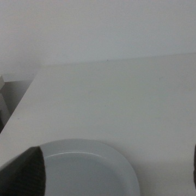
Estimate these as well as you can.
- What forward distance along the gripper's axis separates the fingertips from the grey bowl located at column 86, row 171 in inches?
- 6.2 inches
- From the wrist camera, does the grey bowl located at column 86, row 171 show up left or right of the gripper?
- left
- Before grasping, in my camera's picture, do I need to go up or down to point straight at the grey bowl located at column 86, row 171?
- down
